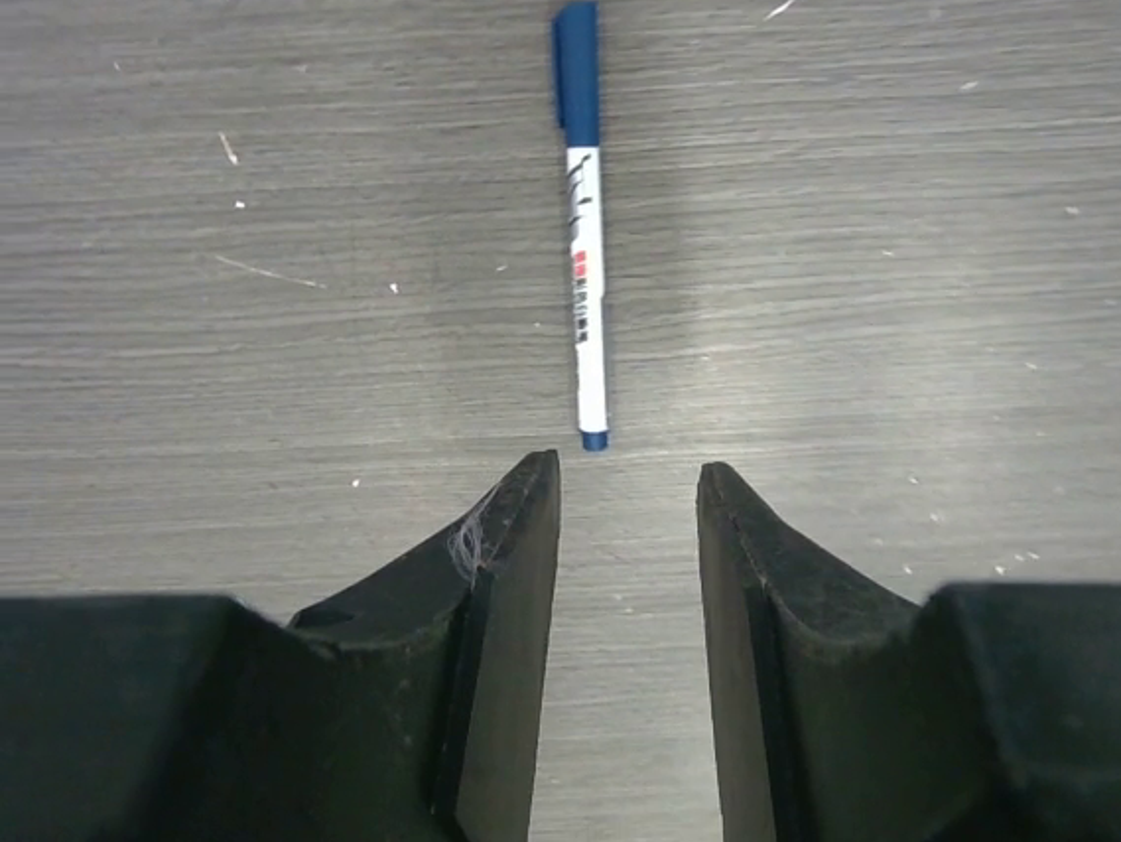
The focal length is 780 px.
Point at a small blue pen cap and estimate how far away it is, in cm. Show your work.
Pixel: (576, 26)
Endpoints: (575, 0), (575, 144)
Apparent size = 144 - 0 = 144 px
Physical size ≈ 4.1 cm
Depth = focal length * physical size / apparent size = 780 * 4.1 / 144 = 22.2 cm
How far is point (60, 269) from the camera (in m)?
0.256
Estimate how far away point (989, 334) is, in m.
0.261
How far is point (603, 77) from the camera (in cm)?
24.0
